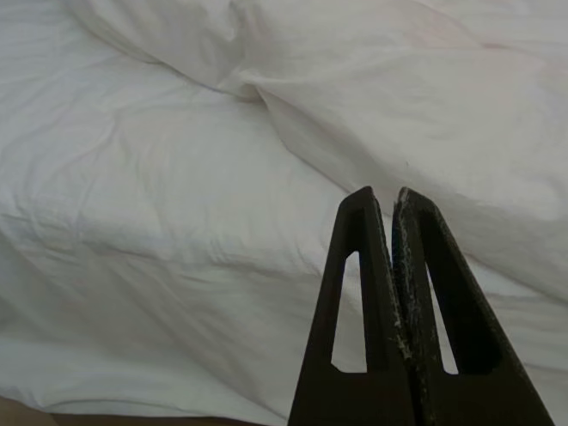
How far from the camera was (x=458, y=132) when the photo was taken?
1.442 feet

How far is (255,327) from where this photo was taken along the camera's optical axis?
53.3cm

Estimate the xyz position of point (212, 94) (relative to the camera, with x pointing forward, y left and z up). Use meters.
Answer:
(0.618, 0.075, 0.127)

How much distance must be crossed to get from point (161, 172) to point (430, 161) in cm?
25.0

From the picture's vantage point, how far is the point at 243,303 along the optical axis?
52.0 centimetres

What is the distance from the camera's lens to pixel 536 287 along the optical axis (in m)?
0.434

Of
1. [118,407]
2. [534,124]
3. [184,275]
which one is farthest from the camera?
[118,407]

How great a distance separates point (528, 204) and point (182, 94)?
383 mm

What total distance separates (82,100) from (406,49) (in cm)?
35.3

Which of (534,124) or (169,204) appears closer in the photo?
(534,124)

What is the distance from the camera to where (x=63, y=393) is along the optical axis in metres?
0.651

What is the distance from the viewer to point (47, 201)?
0.541 m

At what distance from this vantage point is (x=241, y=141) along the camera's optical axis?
0.553m

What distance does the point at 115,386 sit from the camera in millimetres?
643

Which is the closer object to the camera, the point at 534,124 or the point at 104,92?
the point at 534,124

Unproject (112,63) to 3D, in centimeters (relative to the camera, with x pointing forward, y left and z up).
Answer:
(68.0, 19.7, 17.2)

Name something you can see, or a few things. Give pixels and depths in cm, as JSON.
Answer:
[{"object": "duvet", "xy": [528, 73], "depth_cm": 46.8}, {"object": "sheeted mattress", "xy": [57, 202], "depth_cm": 54.0}]

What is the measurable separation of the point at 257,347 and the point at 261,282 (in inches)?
3.16
